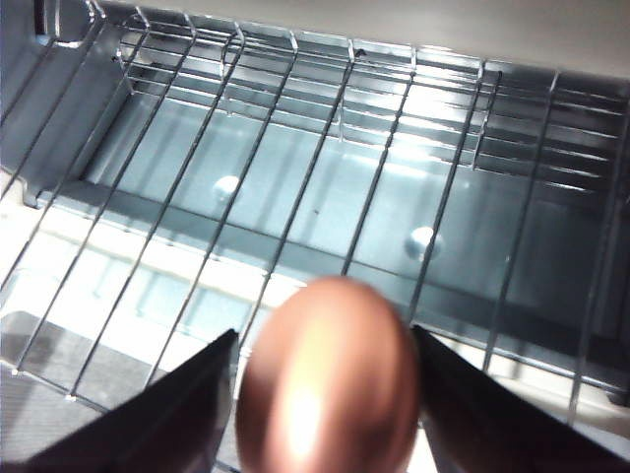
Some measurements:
(1) my fingertips and the egg seen at [329, 401], less than 1 cm apart?
(1) No (2) Yes
Solution: (1) No
